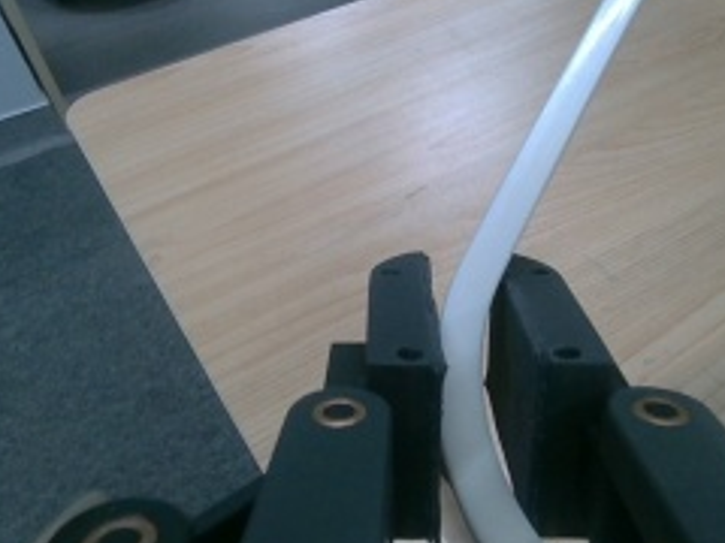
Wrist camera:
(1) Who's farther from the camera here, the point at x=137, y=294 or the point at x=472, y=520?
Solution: the point at x=137, y=294
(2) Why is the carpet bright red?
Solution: It isn't; the carpet is dark grey.
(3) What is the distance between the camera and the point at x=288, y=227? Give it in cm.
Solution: 32.8 centimeters
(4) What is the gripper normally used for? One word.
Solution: Grasping
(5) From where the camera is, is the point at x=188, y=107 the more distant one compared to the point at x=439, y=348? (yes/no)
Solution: yes
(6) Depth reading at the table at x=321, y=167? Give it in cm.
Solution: 35.8 centimeters
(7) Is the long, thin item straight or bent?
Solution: Bent near the gripper
